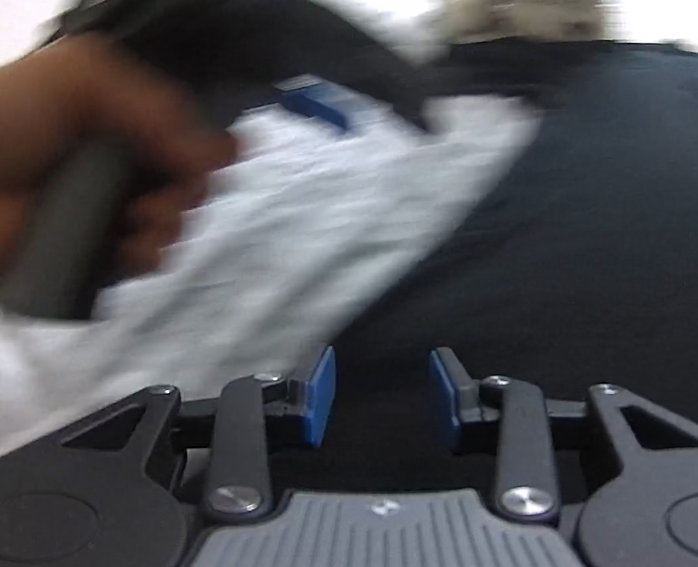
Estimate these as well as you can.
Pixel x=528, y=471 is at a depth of 0.065 m.
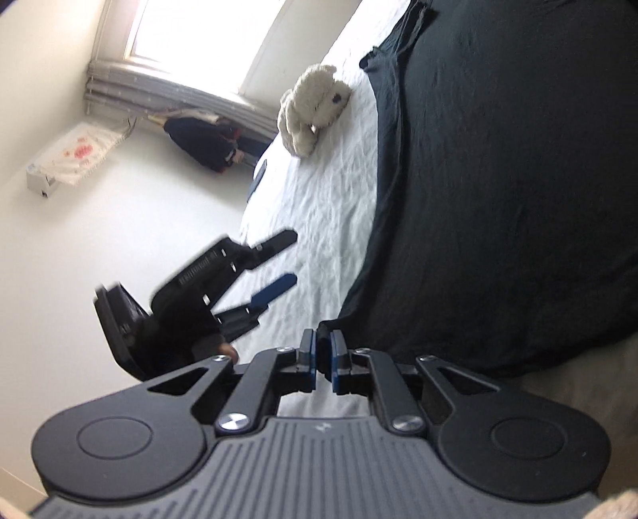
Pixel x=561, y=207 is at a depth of 0.107 m.
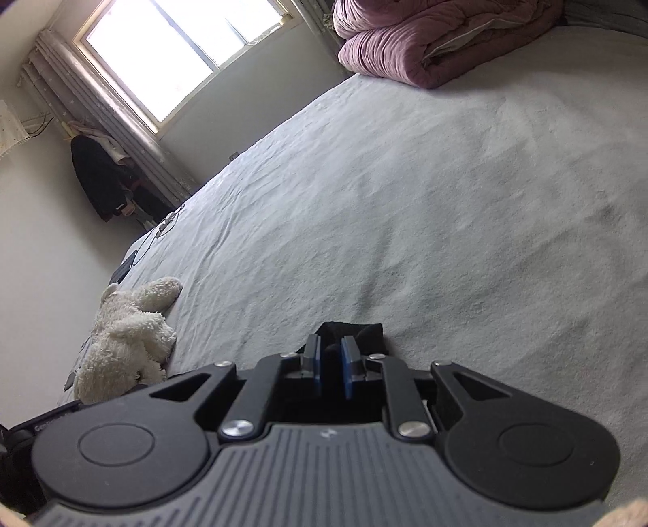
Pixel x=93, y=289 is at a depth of 1.623 m.
